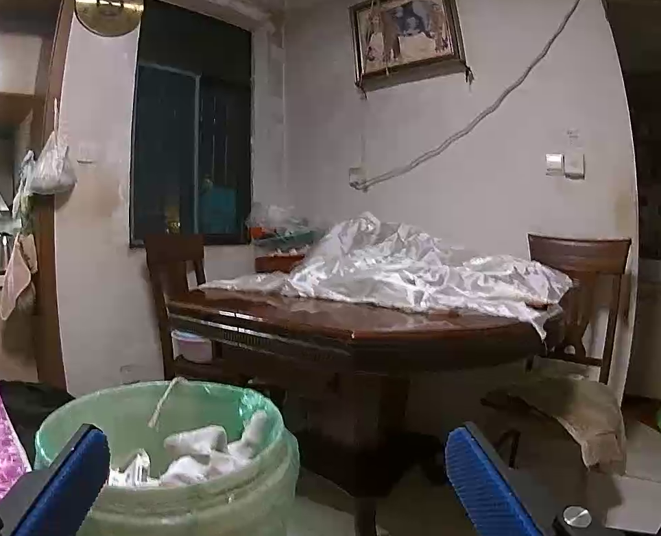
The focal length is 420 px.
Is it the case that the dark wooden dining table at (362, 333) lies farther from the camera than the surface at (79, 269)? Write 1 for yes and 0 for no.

0

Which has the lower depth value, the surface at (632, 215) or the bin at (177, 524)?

The bin at (177, 524)

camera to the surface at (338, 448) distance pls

Approx. 4.1 feet

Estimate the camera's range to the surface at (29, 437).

Approx. 3.5 feet

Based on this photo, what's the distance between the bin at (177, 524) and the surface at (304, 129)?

Approx. 7.7 feet

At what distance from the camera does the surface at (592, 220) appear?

Approx. 4.7 feet

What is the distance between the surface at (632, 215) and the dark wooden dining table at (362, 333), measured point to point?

Approx. 4.5 feet

